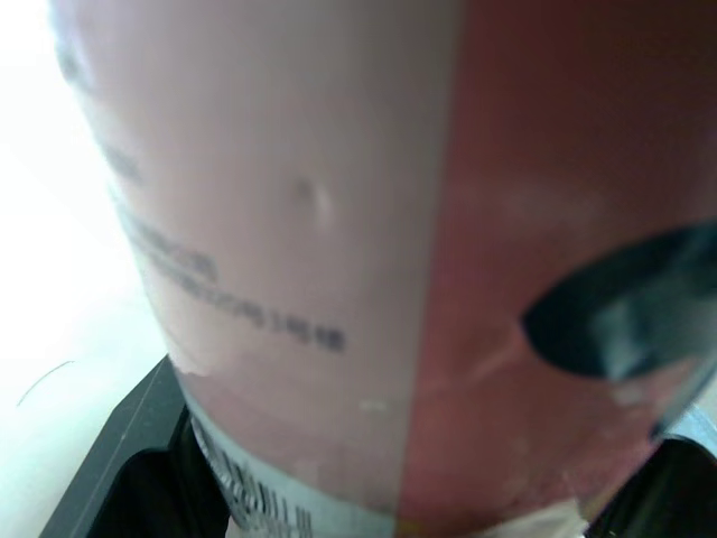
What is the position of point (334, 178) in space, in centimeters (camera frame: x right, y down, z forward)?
(-0.2, -0.9, 4.4)

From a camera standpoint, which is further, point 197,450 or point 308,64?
point 197,450

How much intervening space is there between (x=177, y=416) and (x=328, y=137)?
4.7cm

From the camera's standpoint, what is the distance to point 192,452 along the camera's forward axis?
6.5cm

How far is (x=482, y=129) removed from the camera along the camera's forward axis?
42 millimetres

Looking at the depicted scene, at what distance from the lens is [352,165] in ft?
0.141

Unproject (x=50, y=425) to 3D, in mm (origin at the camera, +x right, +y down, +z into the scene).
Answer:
(-67, 34, 94)

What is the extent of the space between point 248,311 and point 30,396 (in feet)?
0.273

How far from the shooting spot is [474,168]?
4.3 centimetres

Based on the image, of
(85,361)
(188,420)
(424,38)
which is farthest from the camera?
(85,361)

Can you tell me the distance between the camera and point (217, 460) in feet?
0.206

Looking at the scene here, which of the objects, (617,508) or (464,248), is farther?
(617,508)

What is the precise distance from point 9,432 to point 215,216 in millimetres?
84

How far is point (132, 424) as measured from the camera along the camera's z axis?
0.063 metres

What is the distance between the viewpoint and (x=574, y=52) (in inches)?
1.61

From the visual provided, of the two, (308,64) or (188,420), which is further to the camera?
(188,420)

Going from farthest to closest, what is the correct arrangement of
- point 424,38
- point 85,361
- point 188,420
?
point 85,361
point 188,420
point 424,38

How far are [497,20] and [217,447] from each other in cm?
6.2

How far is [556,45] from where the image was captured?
4.0 cm

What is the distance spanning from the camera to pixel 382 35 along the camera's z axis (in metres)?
0.039

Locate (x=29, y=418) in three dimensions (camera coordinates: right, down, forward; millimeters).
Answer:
(-72, 33, 95)

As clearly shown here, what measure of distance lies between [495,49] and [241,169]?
0.027m

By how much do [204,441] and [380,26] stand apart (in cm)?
5.9
